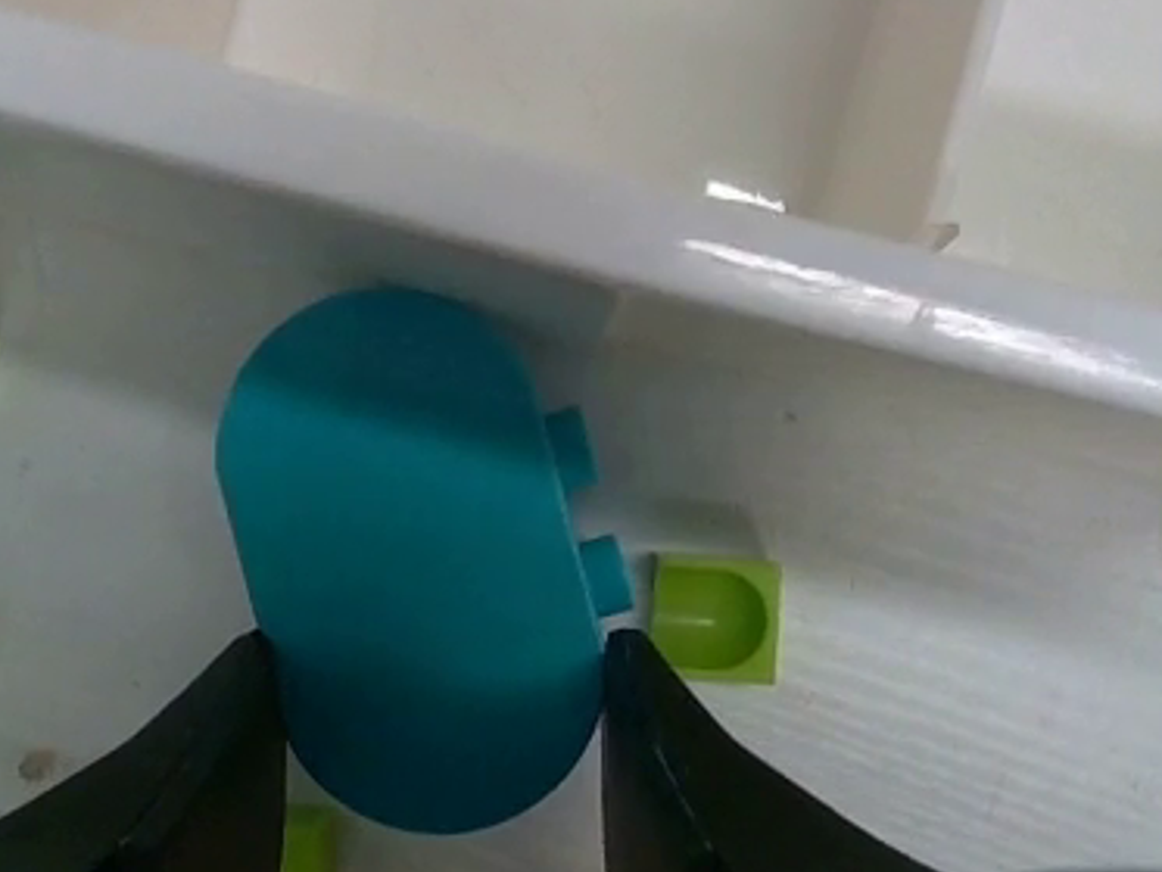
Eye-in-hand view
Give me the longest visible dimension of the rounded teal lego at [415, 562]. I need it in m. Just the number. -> 0.062
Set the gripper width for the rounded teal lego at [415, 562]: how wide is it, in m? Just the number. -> 0.038
